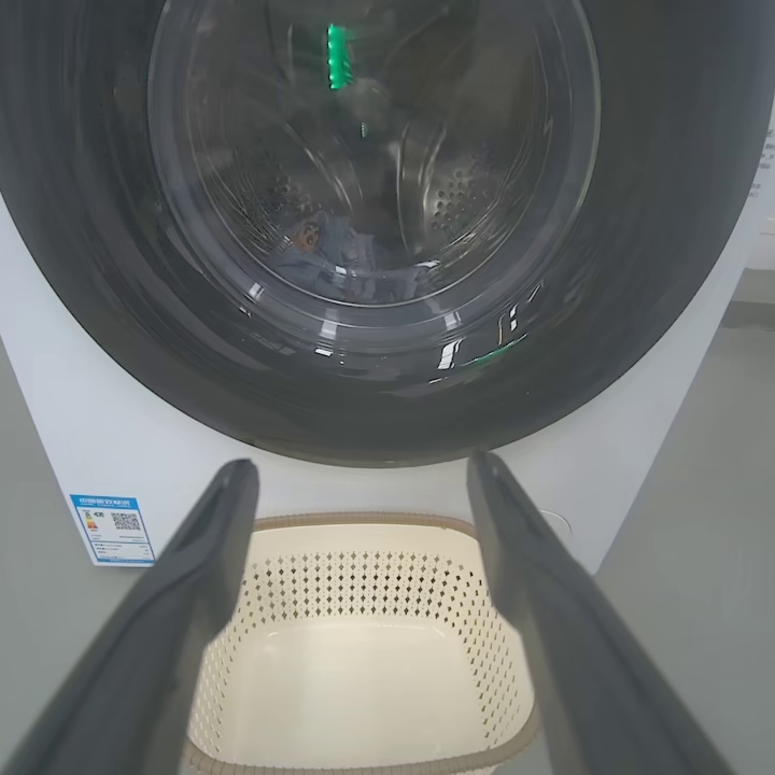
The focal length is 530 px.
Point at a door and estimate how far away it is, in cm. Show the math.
Location: (66, 270)
Opposite edges: (19, 233), (728, 233)
Apparent size = 728 - 19 = 709 px
Real size ≈ 45.6 cm
Distance from the camera = focal length * real size / apparent size = 530 * 45.6 / 709 = 34.1 cm
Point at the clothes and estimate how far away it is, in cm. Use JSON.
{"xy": [346, 264], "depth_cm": 42.4}
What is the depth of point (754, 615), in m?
0.577
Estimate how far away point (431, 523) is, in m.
0.499
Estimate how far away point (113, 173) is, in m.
0.338
